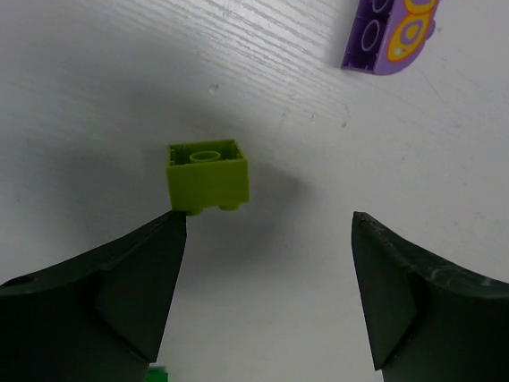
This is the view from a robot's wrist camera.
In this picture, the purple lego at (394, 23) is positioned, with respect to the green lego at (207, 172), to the right.
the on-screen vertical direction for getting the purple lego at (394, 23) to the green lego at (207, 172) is down
